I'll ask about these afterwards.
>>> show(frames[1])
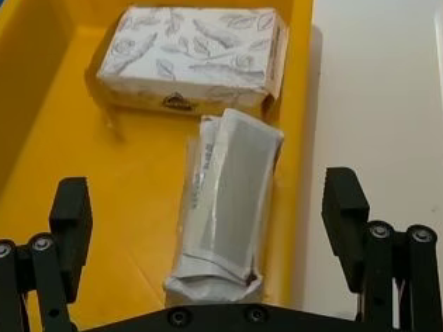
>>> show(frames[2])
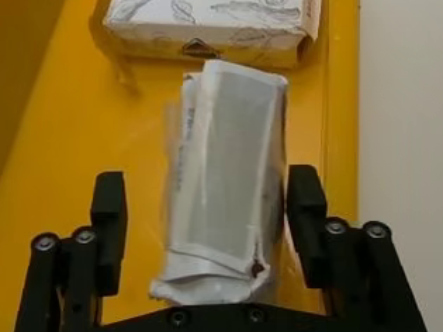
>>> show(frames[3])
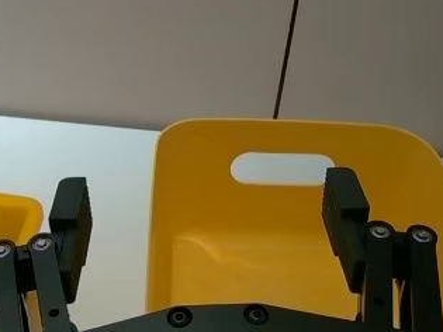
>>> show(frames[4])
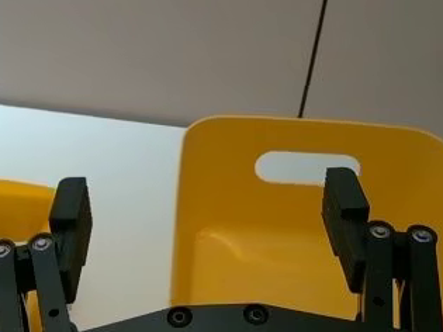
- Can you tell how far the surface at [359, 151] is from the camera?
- 0.425 metres or so.
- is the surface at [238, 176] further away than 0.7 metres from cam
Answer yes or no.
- No
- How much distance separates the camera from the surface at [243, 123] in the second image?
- The surface at [243, 123] in the second image sits about 0.150 metres away.
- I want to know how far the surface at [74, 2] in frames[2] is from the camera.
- The depth is 0.313 metres.
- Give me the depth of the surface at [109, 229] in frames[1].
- 0.295 metres from the camera.
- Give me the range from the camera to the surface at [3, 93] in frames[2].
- Depth: 0.265 metres.
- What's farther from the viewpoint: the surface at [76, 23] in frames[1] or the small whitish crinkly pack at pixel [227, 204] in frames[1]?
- The surface at [76, 23] in frames[1], I'd say.
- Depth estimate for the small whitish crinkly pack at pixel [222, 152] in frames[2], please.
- It's roughly 0.146 metres from the lens.
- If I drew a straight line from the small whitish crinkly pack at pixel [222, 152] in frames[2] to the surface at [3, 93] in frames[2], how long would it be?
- approx 0.163 metres
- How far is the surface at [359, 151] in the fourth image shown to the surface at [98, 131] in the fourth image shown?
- 0.258 metres or so.
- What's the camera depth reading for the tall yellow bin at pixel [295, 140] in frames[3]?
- It's roughly 0.416 metres from the lens.
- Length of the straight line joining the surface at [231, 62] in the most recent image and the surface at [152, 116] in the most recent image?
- It comes to 0.105 metres.
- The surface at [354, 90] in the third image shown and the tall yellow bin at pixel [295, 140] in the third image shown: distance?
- That's roughly 0.147 metres.
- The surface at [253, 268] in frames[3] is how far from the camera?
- That's 0.456 metres.
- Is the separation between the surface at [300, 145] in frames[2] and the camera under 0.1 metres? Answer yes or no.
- No
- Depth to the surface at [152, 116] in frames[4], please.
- The depth is 0.566 metres.
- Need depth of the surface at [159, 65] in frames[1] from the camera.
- It's 0.295 metres away.
